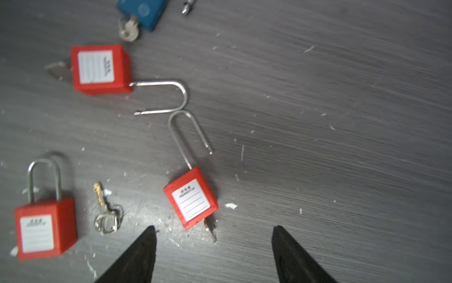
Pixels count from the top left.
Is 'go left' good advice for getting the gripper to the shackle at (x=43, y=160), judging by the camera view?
yes

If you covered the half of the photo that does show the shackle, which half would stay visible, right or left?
right

